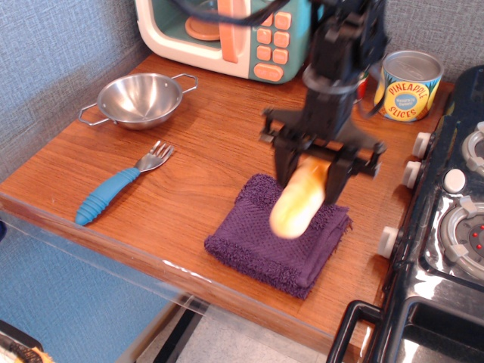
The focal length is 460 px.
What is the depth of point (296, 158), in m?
0.406
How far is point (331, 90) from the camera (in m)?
0.317
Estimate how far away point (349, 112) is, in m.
0.364
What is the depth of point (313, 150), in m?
0.373
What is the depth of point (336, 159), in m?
0.361
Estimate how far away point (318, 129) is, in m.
0.351
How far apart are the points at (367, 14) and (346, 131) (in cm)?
10.2
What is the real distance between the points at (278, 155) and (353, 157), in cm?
6.2
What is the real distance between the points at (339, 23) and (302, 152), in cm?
10.7
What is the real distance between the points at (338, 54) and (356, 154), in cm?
8.4
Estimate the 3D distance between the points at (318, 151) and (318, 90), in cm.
6.5
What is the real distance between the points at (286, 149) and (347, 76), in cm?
8.1
